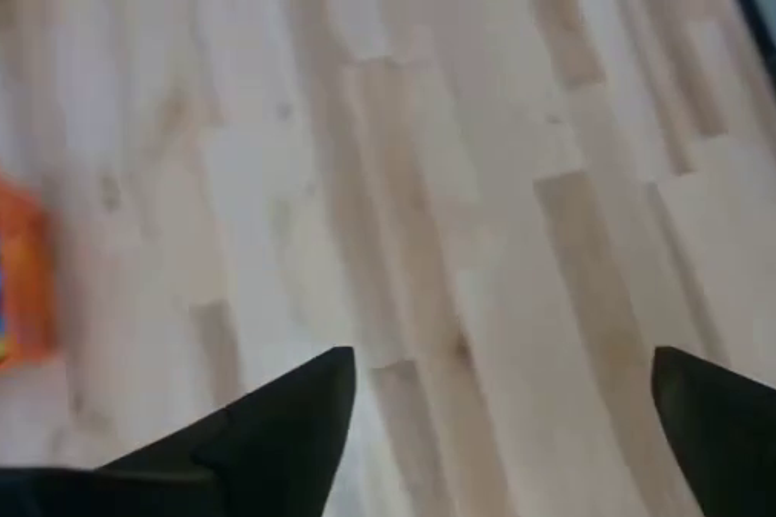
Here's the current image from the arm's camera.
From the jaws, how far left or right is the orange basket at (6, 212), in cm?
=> 34.0 cm to the left, more or less.
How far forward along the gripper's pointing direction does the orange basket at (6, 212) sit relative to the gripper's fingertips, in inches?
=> The orange basket at (6, 212): 10.0 in.
